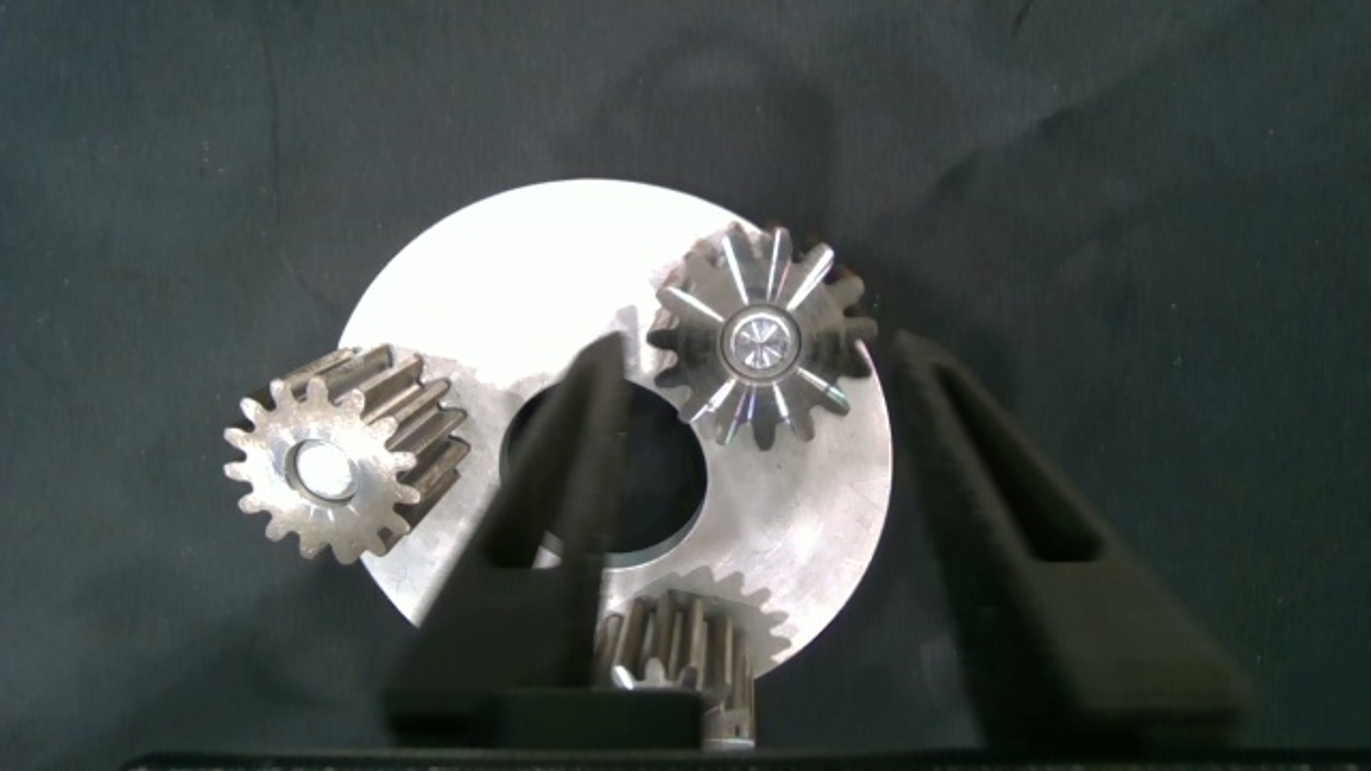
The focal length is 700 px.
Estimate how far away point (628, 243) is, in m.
0.152
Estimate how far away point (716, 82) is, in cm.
14.7
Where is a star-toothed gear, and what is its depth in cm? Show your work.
Location: (350, 448)
Edges: (269, 522), (421, 371)
Size in pixels = √((421 − 269)² + (522 − 371)²) = 214 px
Physical size ≈ 4.5 cm
Distance from the camera = focal length × physical size / size in pixels = 700 × 4.5 / 214 = 14.7 cm
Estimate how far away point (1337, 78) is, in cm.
14.0
